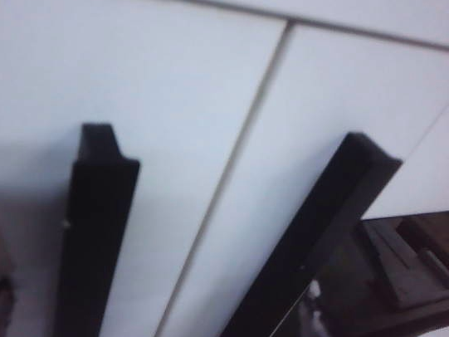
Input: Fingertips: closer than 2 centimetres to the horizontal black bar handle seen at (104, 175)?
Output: no
